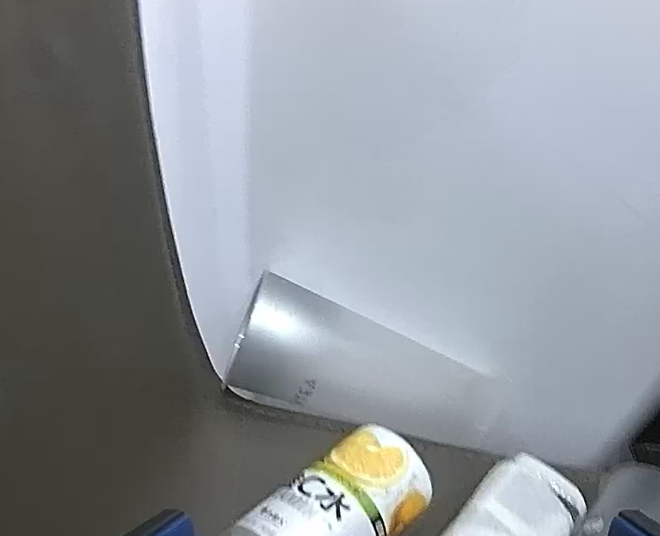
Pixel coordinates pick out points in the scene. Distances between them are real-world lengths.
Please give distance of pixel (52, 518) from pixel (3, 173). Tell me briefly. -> I'd say 14.0 cm.
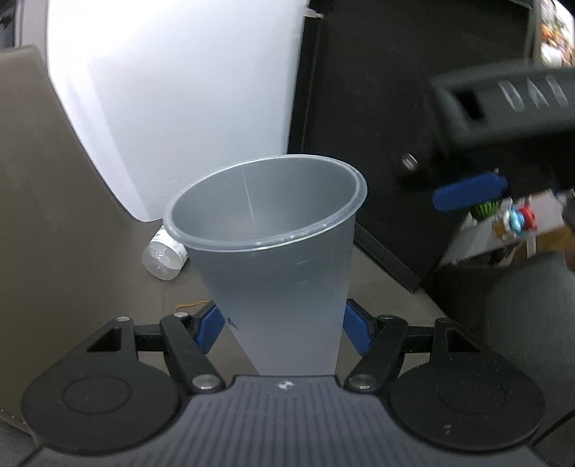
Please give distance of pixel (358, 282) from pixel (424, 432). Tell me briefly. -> I'd say 34.6 cm.
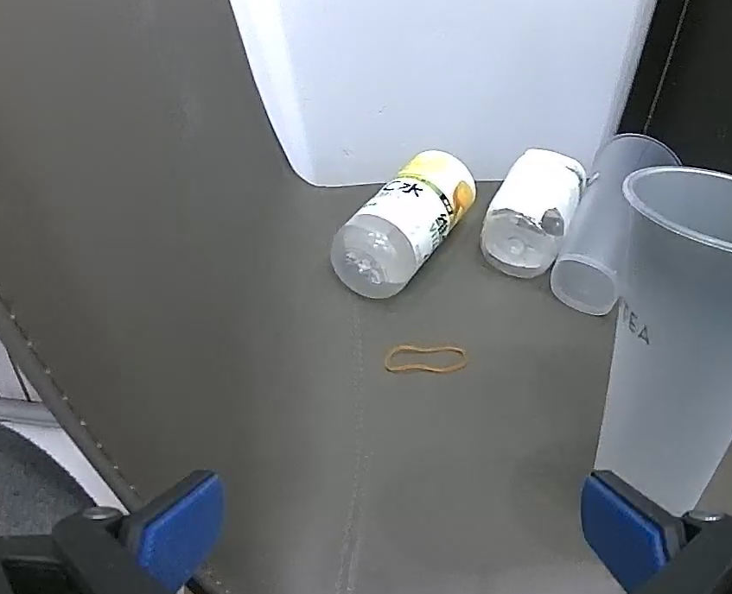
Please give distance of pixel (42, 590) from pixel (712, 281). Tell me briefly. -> I'd say 20.7 cm.
